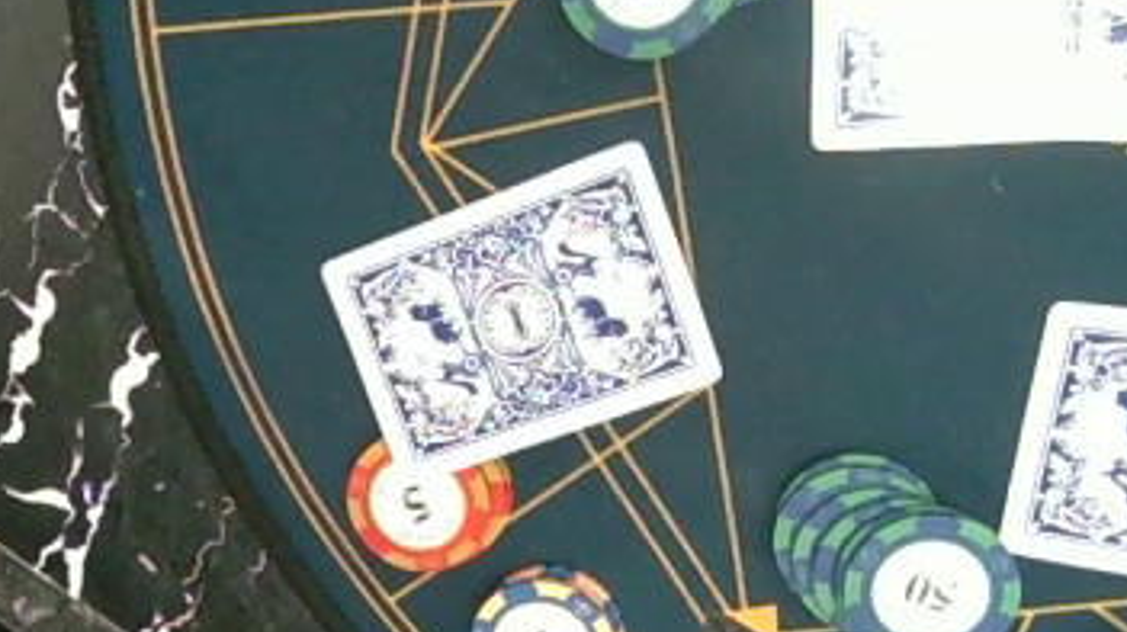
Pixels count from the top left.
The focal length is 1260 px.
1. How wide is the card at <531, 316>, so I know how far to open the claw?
Approximately 88 mm.
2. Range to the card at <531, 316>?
Approximately 324 mm.
